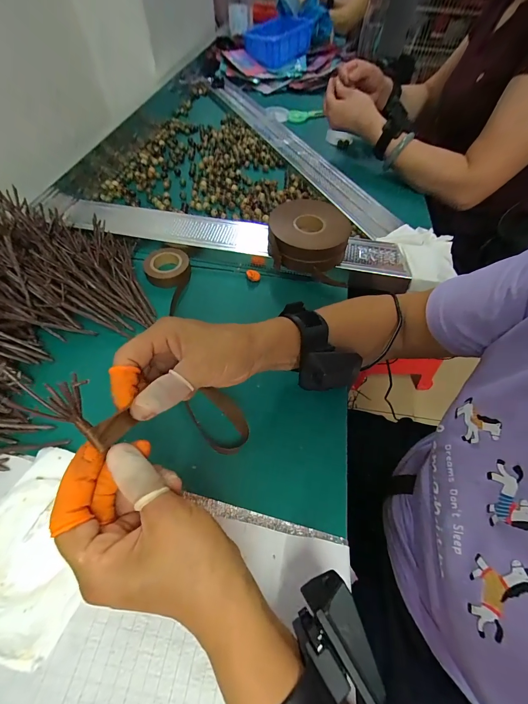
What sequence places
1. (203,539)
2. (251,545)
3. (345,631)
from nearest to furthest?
(203,539)
(345,631)
(251,545)

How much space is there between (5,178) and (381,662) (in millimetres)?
903

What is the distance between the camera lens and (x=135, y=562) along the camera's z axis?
0.530 feet

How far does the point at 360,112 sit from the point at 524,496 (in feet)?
2.10

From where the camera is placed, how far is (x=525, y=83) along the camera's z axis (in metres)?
0.44

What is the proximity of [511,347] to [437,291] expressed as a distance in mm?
93

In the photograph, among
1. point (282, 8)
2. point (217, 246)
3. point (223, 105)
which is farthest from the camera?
point (282, 8)

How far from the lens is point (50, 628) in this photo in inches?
8.92

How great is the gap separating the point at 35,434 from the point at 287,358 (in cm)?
26.4

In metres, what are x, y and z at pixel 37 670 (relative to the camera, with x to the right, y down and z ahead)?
(-0.159, 0.224, 0.215)

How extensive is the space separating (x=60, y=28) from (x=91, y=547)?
0.83 m

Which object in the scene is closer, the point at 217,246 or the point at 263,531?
the point at 263,531

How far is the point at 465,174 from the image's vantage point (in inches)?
20.58

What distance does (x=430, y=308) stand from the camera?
1.010 ft

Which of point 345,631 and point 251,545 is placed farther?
point 251,545

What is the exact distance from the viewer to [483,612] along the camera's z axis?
0.20 metres

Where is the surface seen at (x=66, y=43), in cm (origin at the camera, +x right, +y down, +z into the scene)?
(-36.9, -57.5, 56.9)

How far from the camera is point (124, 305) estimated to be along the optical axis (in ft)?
1.28

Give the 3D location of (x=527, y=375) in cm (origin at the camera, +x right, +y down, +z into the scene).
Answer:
(19.6, 1.7, 22.8)

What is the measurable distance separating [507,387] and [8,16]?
0.86 meters

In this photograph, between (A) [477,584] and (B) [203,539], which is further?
(A) [477,584]

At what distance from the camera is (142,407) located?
8.08 inches

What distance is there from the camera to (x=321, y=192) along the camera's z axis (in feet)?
1.80
